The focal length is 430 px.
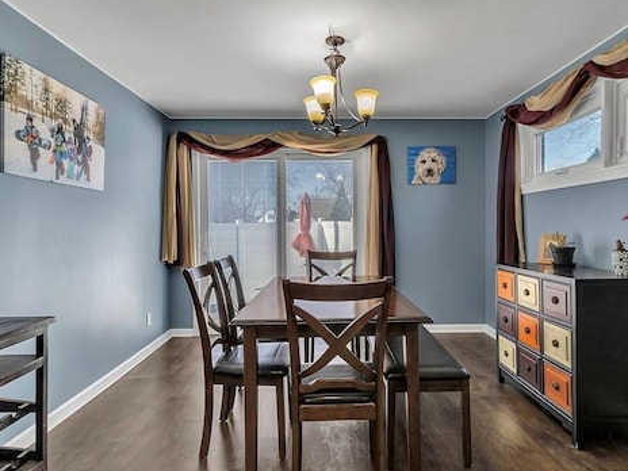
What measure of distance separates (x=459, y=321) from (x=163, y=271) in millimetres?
3285

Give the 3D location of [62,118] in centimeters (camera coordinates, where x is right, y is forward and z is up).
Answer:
(-155, 271, 72)

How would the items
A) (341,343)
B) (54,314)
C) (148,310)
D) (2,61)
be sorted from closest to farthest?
(341,343), (2,61), (54,314), (148,310)

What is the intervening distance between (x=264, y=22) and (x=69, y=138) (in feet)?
4.72

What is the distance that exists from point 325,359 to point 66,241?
2.01 meters

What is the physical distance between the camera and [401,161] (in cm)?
473

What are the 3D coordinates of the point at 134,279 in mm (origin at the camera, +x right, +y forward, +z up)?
(-1605, 3908, -396)

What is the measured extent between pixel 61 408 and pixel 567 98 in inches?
154

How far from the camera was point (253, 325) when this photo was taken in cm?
193

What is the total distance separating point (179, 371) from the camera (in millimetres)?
3635

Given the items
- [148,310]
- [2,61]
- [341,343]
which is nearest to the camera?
[341,343]

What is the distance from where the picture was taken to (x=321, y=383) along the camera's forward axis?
183 cm

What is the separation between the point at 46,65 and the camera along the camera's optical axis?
2631 mm

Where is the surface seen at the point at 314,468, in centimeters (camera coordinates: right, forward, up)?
(1, 213, -116)

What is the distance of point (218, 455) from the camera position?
2272 mm

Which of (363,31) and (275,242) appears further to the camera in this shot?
(275,242)

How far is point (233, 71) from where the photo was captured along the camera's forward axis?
329 cm

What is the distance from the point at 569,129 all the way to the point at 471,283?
1.96 metres

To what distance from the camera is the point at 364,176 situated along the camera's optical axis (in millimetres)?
4807

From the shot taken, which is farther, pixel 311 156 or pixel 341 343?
pixel 311 156

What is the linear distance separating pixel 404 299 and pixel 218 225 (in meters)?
2.90

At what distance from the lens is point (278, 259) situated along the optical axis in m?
4.81
